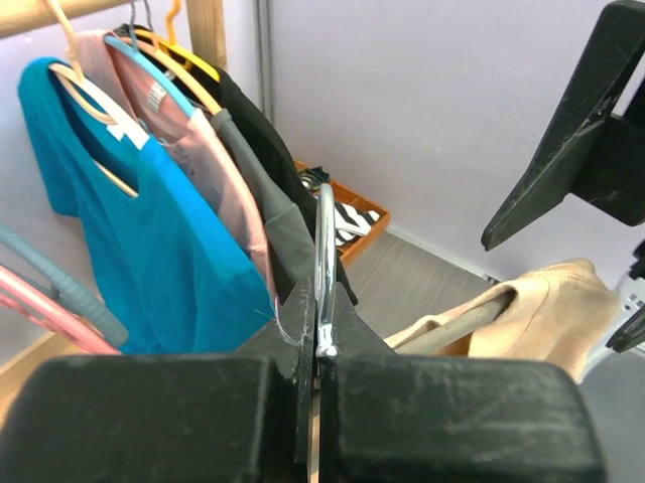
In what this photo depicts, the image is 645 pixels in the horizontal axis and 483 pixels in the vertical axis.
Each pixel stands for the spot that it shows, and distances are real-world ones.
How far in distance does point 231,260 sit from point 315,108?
0.648m

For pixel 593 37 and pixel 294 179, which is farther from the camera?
pixel 294 179

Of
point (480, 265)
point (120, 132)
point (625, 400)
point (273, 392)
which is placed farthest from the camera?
point (480, 265)

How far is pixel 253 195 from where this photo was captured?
16.08 inches

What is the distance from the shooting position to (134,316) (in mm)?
631

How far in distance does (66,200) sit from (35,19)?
0.362 m

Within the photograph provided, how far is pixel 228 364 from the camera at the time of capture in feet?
0.114

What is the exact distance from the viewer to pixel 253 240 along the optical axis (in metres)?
0.417

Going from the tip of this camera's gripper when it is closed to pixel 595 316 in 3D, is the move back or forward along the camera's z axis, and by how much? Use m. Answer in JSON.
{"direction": "forward", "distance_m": 0.022}

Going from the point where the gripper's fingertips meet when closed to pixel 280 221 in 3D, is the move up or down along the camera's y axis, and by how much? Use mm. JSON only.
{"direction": "up", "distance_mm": 39}

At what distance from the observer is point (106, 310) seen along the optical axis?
300mm

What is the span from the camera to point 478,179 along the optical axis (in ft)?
2.610

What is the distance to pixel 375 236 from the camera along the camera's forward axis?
91.3 centimetres

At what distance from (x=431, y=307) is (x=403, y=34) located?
52.7 cm

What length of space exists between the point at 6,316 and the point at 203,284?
513mm

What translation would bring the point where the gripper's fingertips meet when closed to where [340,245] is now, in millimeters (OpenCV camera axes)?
(40, -13, 702)

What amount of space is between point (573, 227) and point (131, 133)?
0.765 meters

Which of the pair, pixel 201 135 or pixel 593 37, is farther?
pixel 201 135

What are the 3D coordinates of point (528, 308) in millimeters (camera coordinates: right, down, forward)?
(88, 28, 168)

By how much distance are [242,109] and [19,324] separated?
23.45 inches

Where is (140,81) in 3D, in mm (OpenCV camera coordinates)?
(-198, -177, 426)

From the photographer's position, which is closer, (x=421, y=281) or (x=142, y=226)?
(x=142, y=226)

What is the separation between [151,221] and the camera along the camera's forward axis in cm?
38.7

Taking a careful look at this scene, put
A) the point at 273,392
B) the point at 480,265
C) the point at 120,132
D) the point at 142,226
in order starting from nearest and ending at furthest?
the point at 273,392 < the point at 120,132 < the point at 142,226 < the point at 480,265

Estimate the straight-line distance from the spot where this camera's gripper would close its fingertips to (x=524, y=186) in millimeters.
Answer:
117

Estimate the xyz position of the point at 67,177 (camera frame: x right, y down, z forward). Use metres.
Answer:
(-0.373, -0.096, 0.570)

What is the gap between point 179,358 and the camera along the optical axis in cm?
3.5
